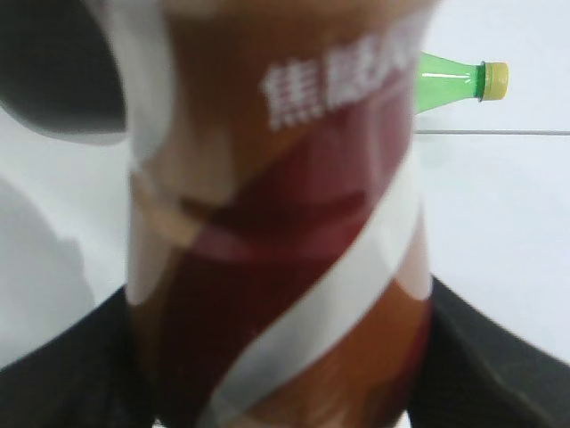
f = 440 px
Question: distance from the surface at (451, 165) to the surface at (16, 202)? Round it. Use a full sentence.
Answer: The distance from the surface at (451, 165) to the surface at (16, 202) is 25 cm.

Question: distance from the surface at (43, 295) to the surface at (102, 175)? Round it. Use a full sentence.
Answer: The distance from the surface at (43, 295) to the surface at (102, 175) is 6 cm.

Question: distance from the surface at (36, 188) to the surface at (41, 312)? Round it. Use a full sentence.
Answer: The distance from the surface at (36, 188) to the surface at (41, 312) is 5 cm.

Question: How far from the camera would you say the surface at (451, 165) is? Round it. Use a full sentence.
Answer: Seen from the camera, the surface at (451, 165) lies at a depth of 29 cm.

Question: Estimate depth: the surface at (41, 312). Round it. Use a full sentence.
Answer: In this image, the depth of the surface at (41, 312) is roughly 18 cm.

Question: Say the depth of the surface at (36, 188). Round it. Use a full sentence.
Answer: The surface at (36, 188) appears at a camera distance of 18 cm.

